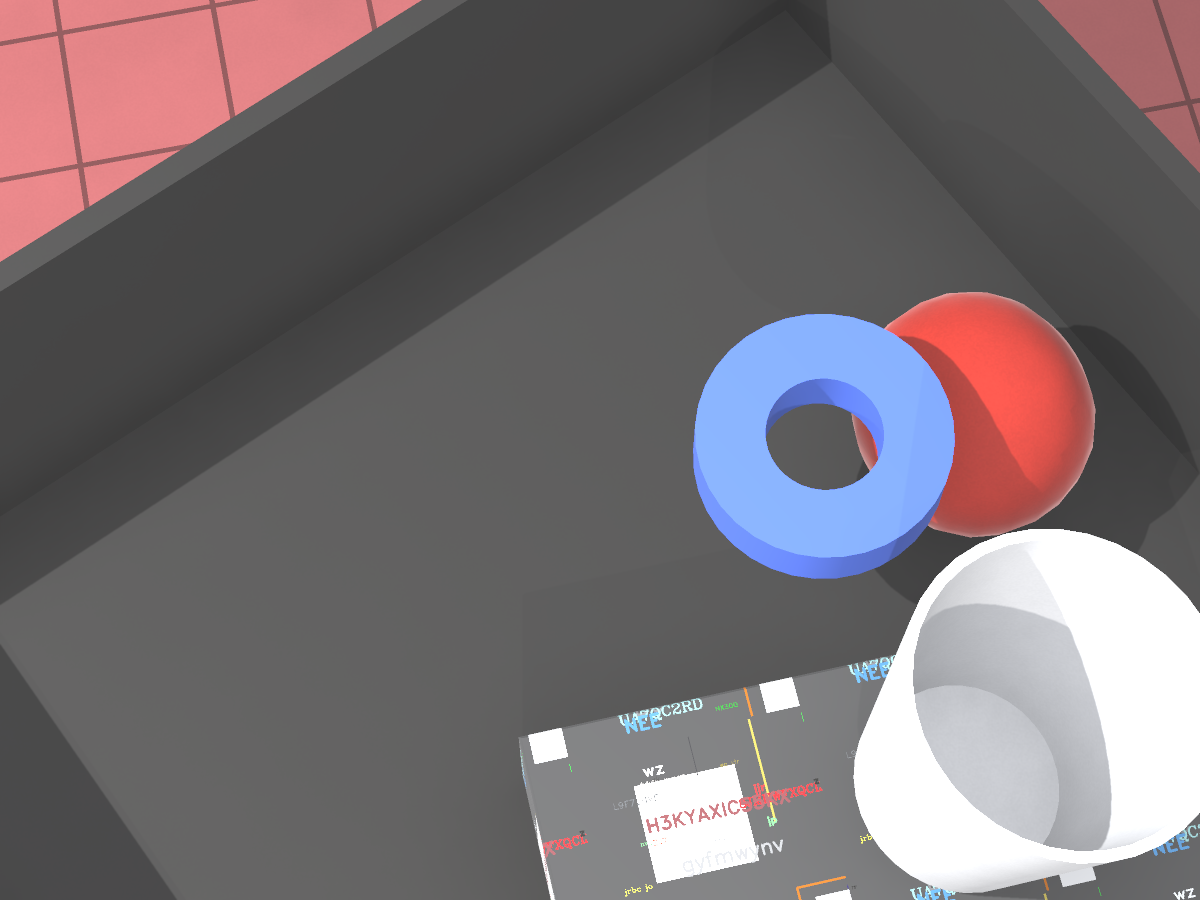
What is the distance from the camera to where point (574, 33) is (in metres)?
0.849

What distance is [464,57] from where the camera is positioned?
32.22 inches

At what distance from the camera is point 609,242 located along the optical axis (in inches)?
35.25

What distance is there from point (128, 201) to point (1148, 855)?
0.325 metres

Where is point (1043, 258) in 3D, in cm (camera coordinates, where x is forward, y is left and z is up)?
(86.9, -13.3, 5.8)

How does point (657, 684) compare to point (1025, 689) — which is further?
point (657, 684)

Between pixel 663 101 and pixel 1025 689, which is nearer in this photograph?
pixel 1025 689

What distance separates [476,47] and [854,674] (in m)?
0.206

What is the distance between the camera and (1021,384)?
2.622ft

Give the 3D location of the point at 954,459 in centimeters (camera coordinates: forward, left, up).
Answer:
(80.1, -9.8, -0.3)

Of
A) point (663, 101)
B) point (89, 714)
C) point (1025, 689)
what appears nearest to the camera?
point (1025, 689)

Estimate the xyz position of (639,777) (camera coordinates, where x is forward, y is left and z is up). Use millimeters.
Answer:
(788, -11, -89)

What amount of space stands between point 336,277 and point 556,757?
17.5 cm

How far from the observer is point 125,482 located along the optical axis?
86.4 centimetres

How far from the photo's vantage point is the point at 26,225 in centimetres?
90.2

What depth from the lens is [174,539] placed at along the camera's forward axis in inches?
33.73

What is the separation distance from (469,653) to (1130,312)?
0.710 feet

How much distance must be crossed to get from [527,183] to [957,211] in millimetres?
134

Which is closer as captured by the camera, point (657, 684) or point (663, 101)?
point (657, 684)

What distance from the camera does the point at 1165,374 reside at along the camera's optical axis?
2.766 feet

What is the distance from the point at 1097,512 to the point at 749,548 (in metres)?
0.133

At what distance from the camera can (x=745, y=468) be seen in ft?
2.541

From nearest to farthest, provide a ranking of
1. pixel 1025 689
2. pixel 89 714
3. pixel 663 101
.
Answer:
1. pixel 1025 689
2. pixel 89 714
3. pixel 663 101
